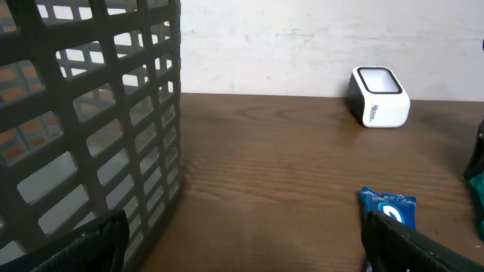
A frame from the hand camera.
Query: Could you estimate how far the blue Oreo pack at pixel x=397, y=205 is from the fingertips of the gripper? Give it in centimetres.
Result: 26.5 cm away.
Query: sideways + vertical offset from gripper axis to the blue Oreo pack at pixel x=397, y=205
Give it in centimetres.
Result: Go 18.0 cm to the right and 12.5 cm down.
